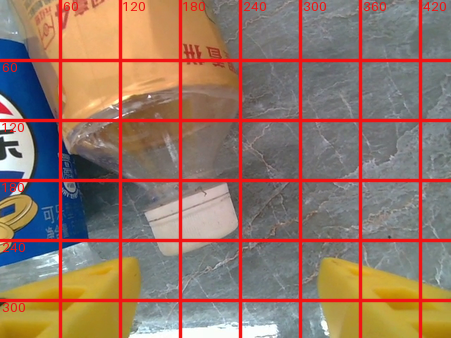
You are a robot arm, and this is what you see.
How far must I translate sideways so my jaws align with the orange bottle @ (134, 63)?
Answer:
Should be 2.4 cm left.
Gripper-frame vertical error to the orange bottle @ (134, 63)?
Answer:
Estimate: 6.6 cm up.
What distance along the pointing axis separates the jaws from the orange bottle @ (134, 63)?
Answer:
It's 0.6 cm.
